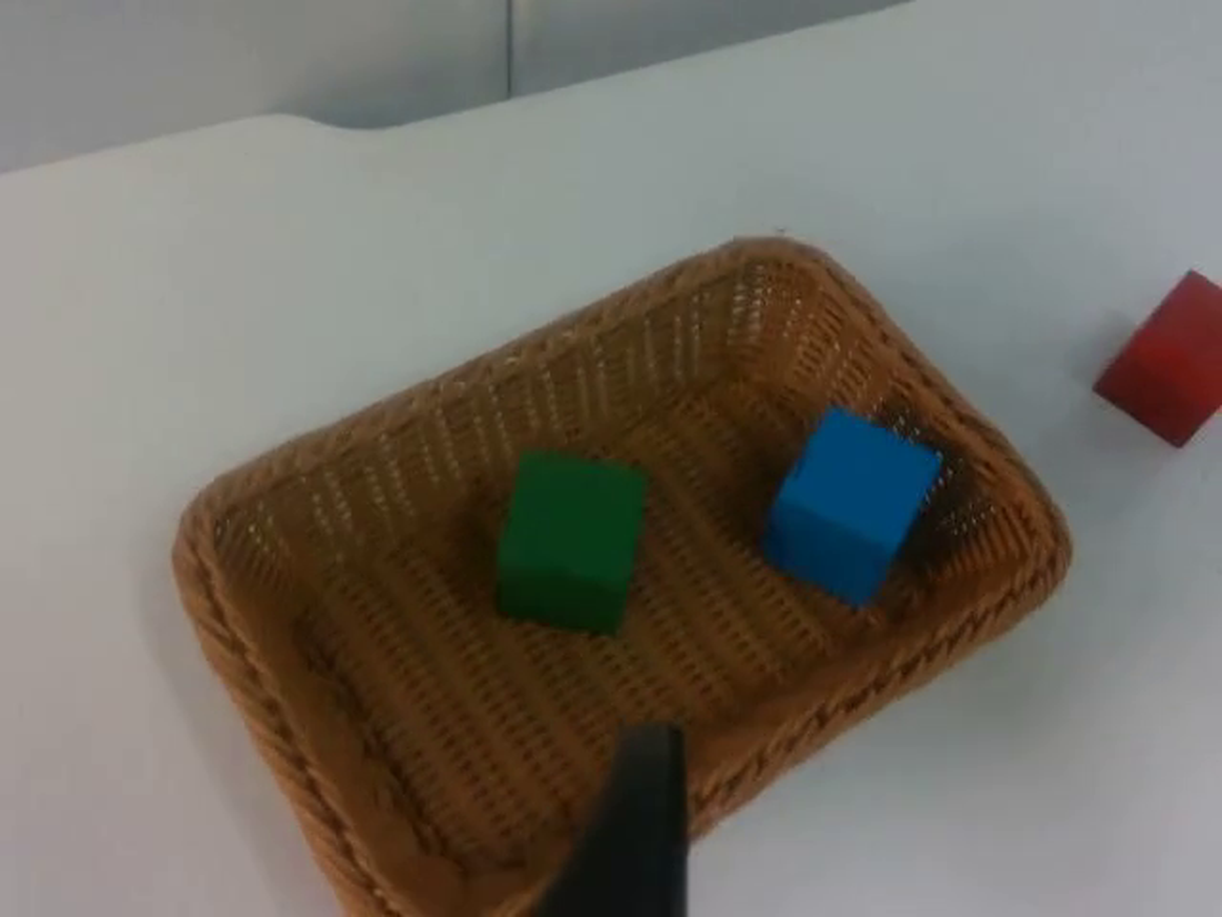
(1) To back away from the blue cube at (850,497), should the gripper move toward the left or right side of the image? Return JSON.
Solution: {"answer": "left"}
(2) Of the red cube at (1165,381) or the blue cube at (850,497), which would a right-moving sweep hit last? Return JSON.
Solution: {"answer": "the red cube"}
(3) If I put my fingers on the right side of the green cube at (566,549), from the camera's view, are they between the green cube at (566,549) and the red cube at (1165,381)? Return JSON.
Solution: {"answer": "yes"}
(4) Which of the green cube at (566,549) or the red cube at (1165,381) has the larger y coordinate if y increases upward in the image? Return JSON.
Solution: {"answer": "the red cube"}
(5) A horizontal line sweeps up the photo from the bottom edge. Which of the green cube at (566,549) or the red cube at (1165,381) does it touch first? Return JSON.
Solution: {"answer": "the green cube"}
